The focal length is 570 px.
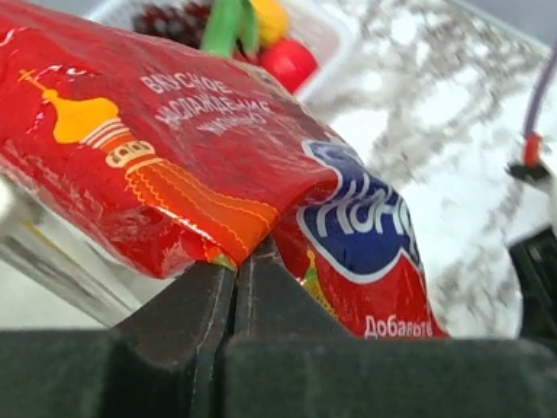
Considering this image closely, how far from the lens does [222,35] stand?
0.58m

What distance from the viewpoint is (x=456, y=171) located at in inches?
25.40

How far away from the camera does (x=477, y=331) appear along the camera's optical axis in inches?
22.70

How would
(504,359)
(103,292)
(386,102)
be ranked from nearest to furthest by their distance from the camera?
1. (504,359)
2. (103,292)
3. (386,102)

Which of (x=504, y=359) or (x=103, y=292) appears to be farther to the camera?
(x=103, y=292)

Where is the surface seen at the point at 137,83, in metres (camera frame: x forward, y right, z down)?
(0.146, -0.037, -0.033)

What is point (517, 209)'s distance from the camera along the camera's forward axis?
24.55 inches

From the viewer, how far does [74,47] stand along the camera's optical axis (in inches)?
5.84

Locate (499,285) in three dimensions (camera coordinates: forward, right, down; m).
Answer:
(0.594, 0.227, 0.077)

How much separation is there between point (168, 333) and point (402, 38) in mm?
708

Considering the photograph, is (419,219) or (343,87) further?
(343,87)

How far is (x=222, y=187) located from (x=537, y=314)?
38.1 cm

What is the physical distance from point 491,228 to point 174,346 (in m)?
0.59

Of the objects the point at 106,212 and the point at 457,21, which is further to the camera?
the point at 457,21

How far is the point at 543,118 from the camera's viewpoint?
0.67 m

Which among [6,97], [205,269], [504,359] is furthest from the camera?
[6,97]

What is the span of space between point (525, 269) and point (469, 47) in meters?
0.39

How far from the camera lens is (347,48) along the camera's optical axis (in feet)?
1.95

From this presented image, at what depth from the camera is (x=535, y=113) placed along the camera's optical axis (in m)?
0.65

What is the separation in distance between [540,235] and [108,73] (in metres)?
0.36

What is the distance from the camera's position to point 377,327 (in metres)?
0.16

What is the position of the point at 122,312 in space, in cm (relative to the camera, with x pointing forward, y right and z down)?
(47.0, -12.8, 8.4)

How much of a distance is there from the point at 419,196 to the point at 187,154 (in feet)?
1.75
